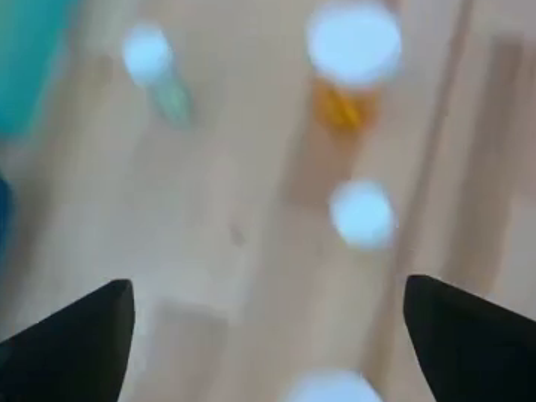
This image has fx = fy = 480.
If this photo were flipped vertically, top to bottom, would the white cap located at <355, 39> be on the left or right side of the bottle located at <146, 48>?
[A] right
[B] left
A

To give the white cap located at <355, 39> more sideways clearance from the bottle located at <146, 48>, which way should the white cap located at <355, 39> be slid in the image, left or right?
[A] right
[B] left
A

